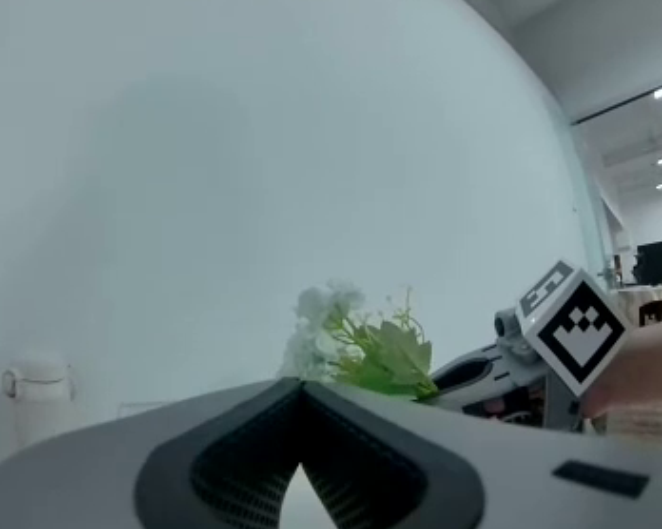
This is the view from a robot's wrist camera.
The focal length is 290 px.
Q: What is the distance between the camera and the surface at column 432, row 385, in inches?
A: 9.8 inches
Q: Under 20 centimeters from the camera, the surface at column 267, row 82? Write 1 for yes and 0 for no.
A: 0
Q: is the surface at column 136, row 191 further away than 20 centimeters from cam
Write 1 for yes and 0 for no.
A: 1
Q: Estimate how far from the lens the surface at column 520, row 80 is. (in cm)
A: 122.4 centimeters
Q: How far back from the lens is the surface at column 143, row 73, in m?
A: 0.306 meters
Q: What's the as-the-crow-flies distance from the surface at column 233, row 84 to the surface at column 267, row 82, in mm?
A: 62 millimeters
